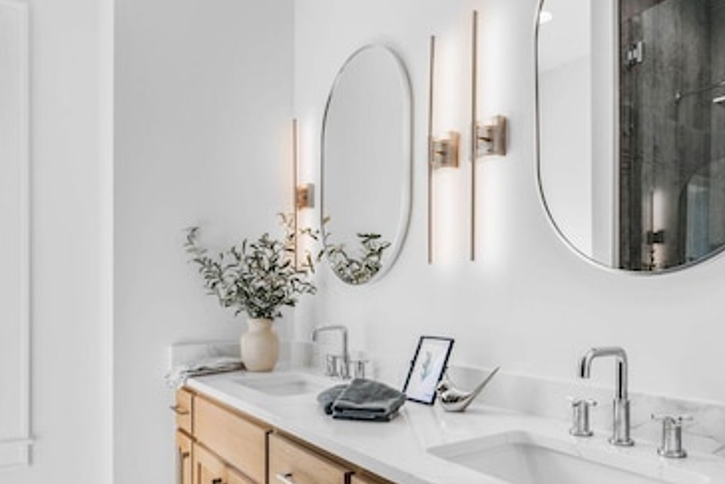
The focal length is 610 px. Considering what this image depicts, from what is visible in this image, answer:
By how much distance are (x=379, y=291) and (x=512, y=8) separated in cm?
101

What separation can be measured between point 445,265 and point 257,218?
3.82 feet

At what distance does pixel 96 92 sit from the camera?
9.84ft

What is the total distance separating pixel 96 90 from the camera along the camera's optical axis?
2999 mm

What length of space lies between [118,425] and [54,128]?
137cm

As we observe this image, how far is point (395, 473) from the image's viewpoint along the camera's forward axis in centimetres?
105

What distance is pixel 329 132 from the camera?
259cm

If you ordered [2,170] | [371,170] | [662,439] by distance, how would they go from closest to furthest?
[662,439]
[371,170]
[2,170]

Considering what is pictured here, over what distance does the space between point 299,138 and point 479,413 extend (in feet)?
5.62

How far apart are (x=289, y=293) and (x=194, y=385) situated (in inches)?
24.1

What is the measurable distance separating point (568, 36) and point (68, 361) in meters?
2.50

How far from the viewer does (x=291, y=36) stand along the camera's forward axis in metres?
2.97

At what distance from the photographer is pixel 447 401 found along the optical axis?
162 cm

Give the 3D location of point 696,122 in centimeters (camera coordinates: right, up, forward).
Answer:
(69, 24, 124)

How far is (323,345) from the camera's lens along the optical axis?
8.27 ft

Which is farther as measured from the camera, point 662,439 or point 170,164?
point 170,164

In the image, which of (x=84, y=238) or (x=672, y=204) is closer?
(x=672, y=204)

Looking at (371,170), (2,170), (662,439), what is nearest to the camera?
(662,439)

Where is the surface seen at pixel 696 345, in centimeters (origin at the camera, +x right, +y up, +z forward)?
(68, -21, 119)

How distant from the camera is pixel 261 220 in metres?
2.81

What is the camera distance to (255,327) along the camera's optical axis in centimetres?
247

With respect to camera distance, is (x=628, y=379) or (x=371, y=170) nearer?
(x=628, y=379)

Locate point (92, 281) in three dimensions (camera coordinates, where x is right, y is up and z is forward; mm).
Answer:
(-1236, -197, 2927)
